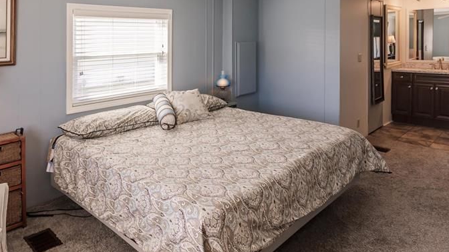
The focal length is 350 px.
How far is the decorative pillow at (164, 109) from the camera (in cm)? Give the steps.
Edge pixels: (157, 94), (171, 129)
True span ≈ 39.5 cm
Span in the image = √((171 - 157)² + (129 - 94)²) = 38 px
Distance from the camera = focal length × true span / span in the image = 350 × 39.5 / 38 = 363.8 cm
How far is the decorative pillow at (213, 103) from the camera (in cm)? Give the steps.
Edge pixels: (203, 103), (227, 103)
True span ≈ 30.7 cm
Span in the image = 227 - 203 = 24 px
Distance from the camera = focal length × true span / span in the image = 350 × 30.7 / 24 = 447.7 cm
